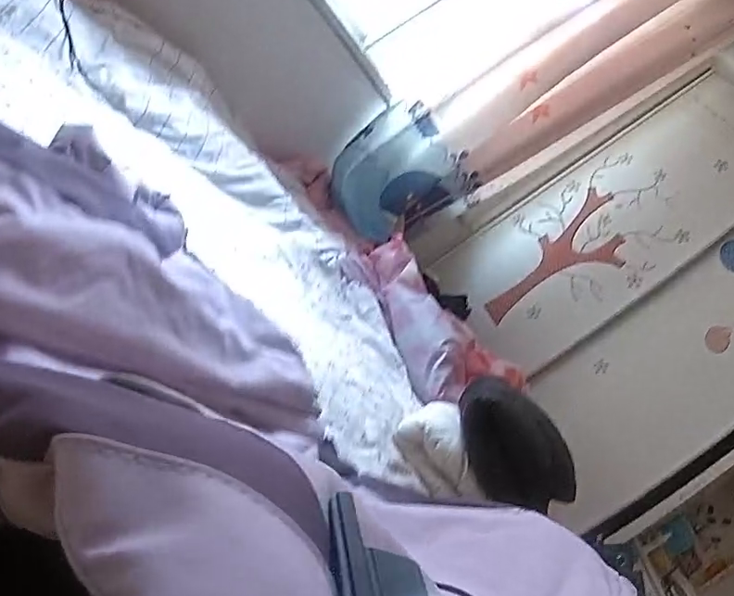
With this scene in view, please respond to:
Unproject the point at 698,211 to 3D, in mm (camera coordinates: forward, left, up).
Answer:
(1857, -1238, 352)

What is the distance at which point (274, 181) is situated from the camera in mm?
1324

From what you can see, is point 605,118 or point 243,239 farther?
point 605,118

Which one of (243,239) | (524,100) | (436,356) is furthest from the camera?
(524,100)

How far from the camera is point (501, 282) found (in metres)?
2.121

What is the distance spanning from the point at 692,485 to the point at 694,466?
0.192ft

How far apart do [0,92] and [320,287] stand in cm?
83.0

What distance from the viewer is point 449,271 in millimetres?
2243

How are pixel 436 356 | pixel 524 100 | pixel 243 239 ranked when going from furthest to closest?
pixel 524 100 → pixel 436 356 → pixel 243 239

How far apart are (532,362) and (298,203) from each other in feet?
3.282

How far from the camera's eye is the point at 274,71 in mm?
1468

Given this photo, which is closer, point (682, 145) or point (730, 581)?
point (730, 581)

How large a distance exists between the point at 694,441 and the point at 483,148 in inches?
45.17

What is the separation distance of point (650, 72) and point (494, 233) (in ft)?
2.951

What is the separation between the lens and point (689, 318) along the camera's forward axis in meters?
1.734

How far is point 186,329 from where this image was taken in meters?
0.423

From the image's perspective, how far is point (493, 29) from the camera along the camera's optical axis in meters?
1.633

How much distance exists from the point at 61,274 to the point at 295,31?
1286mm

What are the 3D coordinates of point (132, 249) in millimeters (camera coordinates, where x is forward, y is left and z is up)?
(397, 171, 39)

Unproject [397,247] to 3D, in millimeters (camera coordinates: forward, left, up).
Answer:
(1564, -84, 140)

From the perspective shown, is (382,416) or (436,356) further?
(436,356)

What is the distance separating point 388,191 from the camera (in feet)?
5.842

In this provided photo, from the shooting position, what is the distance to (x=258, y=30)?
1358 mm
